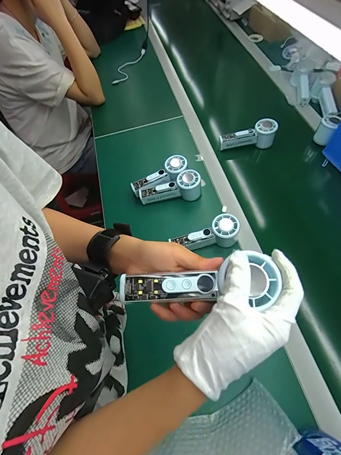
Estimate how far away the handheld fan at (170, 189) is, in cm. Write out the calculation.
Edge pixels: (141, 203), (200, 176)
True size ≈ 16.5 cm
Size in pixels = √((200 − 141)² + (203 − 176)²) = 65 px
Focal length ≈ 240 px
Depth = focal length × true size / size in pixels = 240 × 16.5 / 65 = 60.9 cm
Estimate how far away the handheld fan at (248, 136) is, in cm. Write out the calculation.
Edge pixels: (220, 135), (275, 133)
True size ≈ 15.7 cm
Size in pixels = √((275 − 220)² + (135 − 133)²) = 55 px
Depth = focal length × true size / size in pixels = 240 × 15.7 / 55 = 68.5 cm
